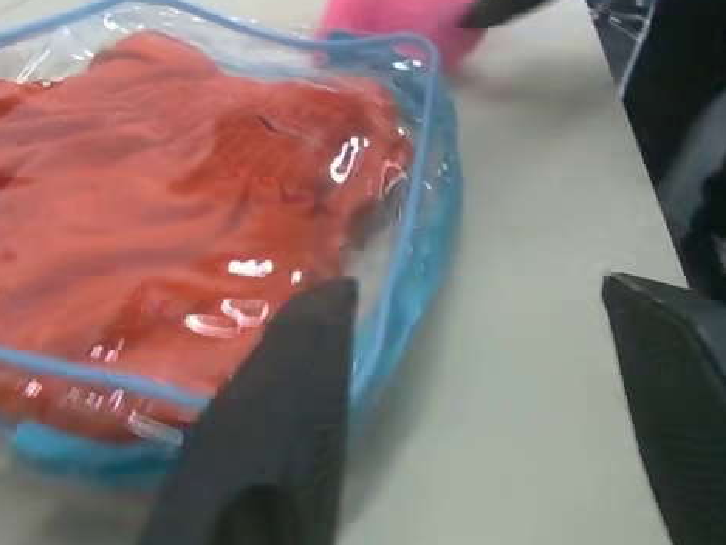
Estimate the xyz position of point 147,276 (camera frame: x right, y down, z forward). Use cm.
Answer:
(-5.6, 0.1, 16.5)

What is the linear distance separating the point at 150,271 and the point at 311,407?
111 millimetres

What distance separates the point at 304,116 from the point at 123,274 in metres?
0.103

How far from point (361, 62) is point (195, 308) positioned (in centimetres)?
18.3

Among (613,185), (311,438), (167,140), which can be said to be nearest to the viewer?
(311,438)

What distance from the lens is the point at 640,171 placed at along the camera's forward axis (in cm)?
30.6

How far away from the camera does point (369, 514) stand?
6.32 inches

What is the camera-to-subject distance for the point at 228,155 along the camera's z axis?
0.208m

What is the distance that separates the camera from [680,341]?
0.072 m

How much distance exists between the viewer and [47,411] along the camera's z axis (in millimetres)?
135

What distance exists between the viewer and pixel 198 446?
0.064 meters

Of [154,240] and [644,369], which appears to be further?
[154,240]

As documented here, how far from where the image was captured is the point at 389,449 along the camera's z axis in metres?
0.174

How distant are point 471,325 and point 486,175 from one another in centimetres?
9.9

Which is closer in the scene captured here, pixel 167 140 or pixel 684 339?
pixel 684 339

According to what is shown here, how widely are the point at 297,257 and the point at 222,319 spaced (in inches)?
1.32

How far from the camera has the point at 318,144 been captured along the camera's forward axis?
0.733ft

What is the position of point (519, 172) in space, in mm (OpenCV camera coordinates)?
(76, -49, 291)

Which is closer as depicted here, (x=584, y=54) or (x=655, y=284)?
(x=655, y=284)

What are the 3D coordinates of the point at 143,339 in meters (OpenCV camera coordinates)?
(-0.053, 0.016, 0.152)

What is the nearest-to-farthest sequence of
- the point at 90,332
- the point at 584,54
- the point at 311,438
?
the point at 311,438
the point at 90,332
the point at 584,54

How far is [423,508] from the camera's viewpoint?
0.163 metres

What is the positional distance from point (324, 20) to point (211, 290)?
0.752 ft
